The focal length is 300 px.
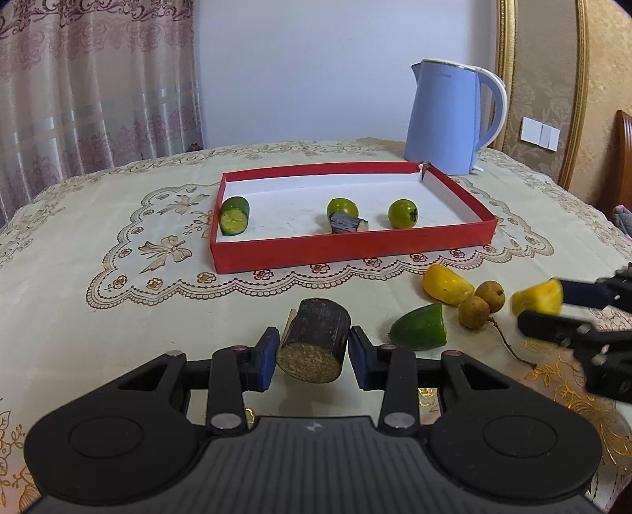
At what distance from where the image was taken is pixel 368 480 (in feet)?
0.143

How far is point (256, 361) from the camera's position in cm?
10.0

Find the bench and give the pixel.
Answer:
(59, 316)

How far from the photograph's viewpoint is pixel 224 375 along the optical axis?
79 mm

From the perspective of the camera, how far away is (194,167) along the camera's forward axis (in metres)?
0.512

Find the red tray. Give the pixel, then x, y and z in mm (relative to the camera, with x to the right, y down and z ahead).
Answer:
(351, 247), at (35, -14, 271)

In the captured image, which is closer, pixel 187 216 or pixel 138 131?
pixel 187 216

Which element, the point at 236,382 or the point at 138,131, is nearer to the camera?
the point at 236,382

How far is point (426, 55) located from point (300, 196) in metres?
0.962

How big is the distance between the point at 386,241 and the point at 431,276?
0.191 ft

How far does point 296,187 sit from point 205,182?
15.7cm

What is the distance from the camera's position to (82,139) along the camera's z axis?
69.8cm

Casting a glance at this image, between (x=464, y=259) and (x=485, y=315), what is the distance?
0.104 meters

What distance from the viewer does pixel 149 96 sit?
3.021 feet

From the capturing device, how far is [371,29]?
88.9 cm

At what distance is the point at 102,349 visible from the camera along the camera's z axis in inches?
7.19

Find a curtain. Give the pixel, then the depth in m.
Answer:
(91, 87), 0.618 m

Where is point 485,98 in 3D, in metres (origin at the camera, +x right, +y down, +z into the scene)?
(0.629, -0.602, 0.828)

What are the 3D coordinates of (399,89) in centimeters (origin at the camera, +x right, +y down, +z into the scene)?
(36.5, -73.8, 106.6)

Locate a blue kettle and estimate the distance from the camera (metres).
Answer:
[448, 119], 0.473 metres

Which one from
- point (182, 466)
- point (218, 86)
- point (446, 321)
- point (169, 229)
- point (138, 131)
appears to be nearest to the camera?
point (182, 466)
